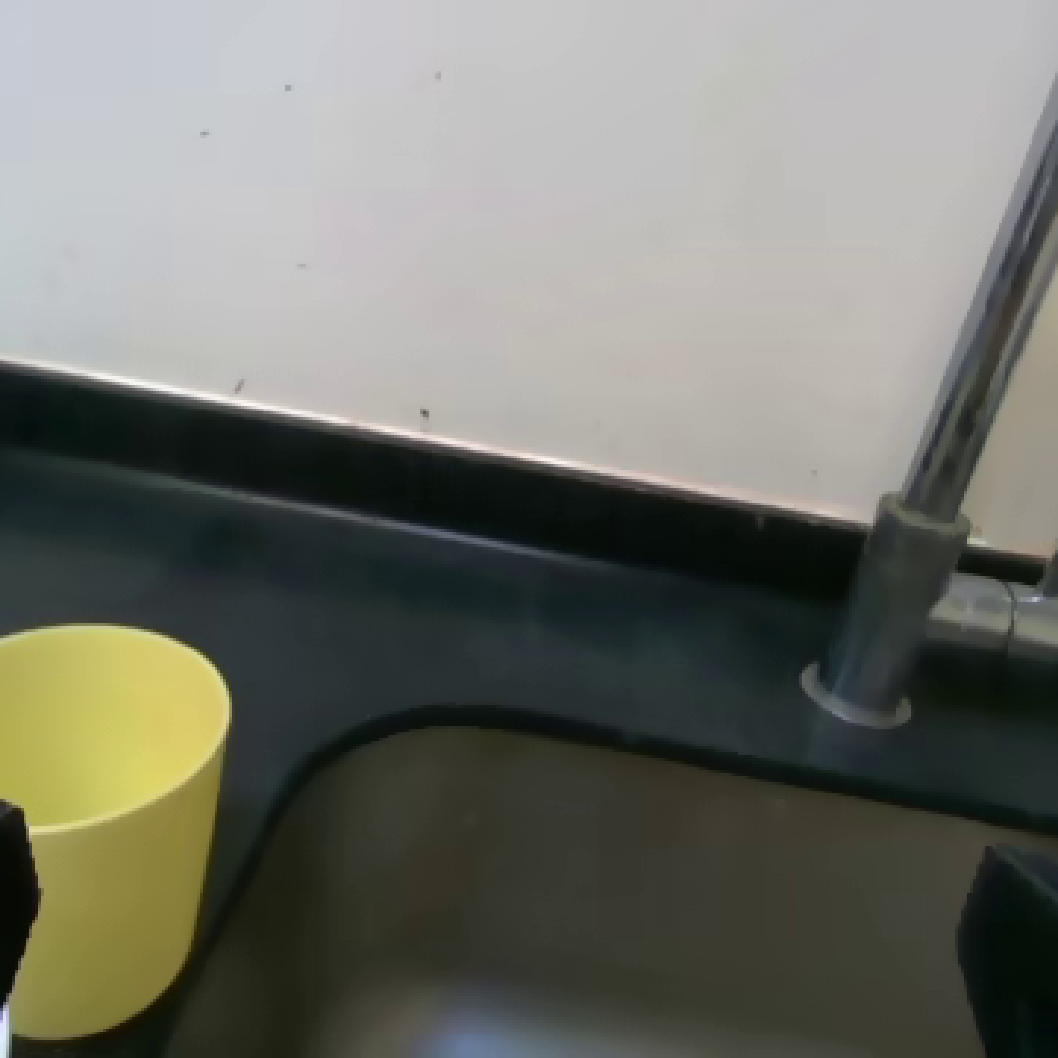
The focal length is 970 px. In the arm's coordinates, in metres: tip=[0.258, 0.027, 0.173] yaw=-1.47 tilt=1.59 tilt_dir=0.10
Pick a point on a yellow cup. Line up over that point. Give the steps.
Yellow cup: pixel (63, 721)
Where the gripper would land: below the image
Offset right in the image: about -0.112 m
Offset up in the image: about 0.137 m
Image right, in the arm's axes = (cos(yaw), sin(yaw)) = (cos(-1.47), sin(-1.47)) = (0.101, -0.995)
Image up, in the arm's axes = (-sin(yaw), cos(yaw)) = (0.995, 0.101)
Move = offset right * image right + offset up * image up = -0.112 * (0.101, -0.995) + 0.137 * (0.995, 0.101) = (0.125, 0.125) m
New position = tip + move = (0.258, 0.027) + (0.125, 0.125) = (0.383, 0.152) m
Distance to move = sqrt(0.125^2 + 0.125^2) = 0.177 m
Already lined up (within 0.02 m)? 0.177 >= 0.02, so no
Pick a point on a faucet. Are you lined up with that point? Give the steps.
Faucet: pixel (918, 603)
Where the gripper would land: below the image
Offset right in the image: about 0.179 m
Offset up in the image: about 0.270 m
Image right, in the arm's axes = (cos(yaw), sin(yaw)) = (cos(-1.47), sin(-1.47)) = (0.101, -0.995)
Image up, in the arm's axes = (-sin(yaw), cos(yaw)) = (0.995, 0.101)
Move = offset right * image right + offset up * image up = 0.179 * (0.101, -0.995) + 0.270 * (0.995, 0.101) = (0.287, -0.151) m
New position = tip + move = (0.258, 0.027) + (0.287, -0.151) = (0.545, -0.124) m
Distance to move = sqrt(0.287^2 + (-0.151)^2) = 0.324 m
Lined up (within 0.02 m)? 0.324 >= 0.02, so no
